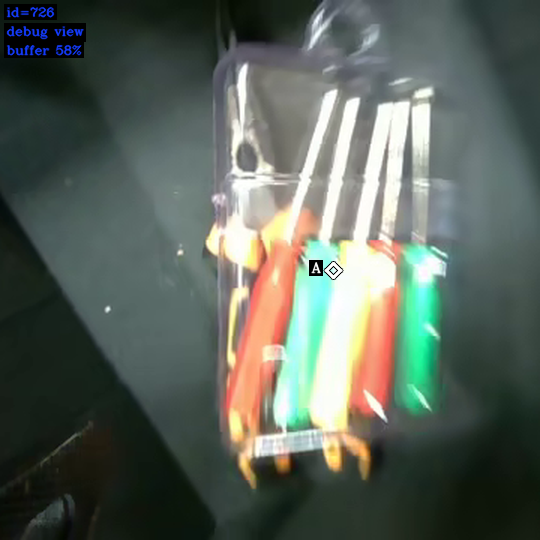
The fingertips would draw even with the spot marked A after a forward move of 0.061 m.
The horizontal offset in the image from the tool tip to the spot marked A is 0.003 m left.
